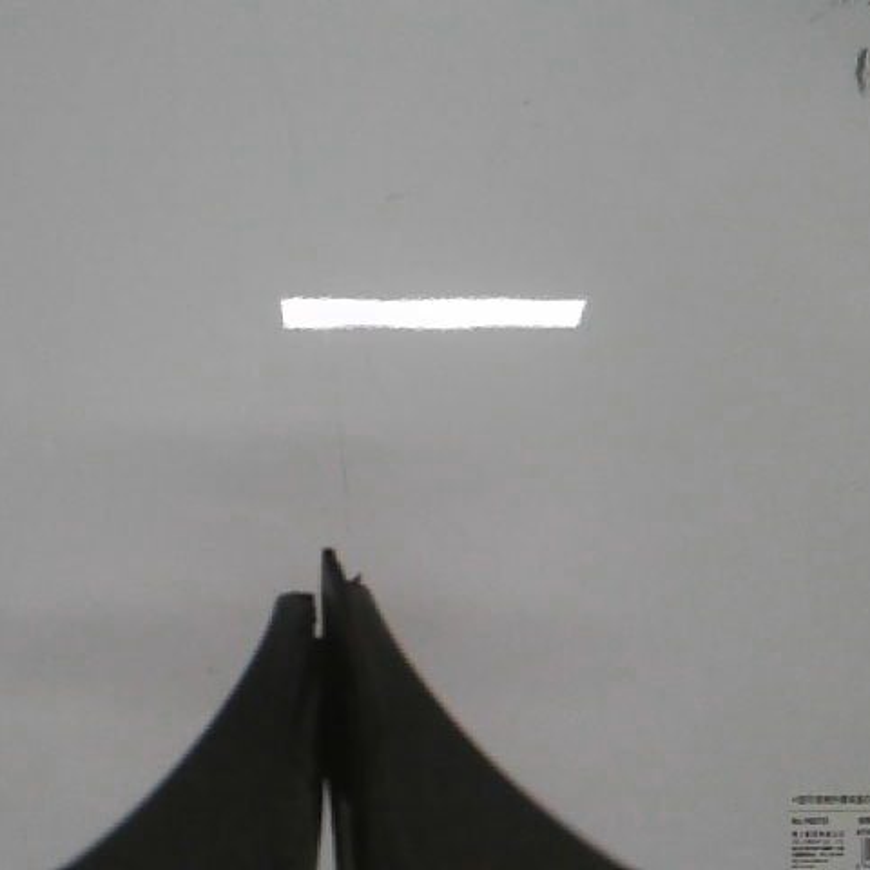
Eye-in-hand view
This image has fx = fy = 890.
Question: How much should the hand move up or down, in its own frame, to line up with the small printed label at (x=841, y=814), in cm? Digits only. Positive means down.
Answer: 17.4

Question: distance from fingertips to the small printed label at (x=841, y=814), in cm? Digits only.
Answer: 29.5

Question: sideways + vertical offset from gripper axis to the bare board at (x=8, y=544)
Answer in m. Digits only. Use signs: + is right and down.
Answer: [-0.115, 0.088]

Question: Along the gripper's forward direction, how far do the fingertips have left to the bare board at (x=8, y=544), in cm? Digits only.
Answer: 19.1

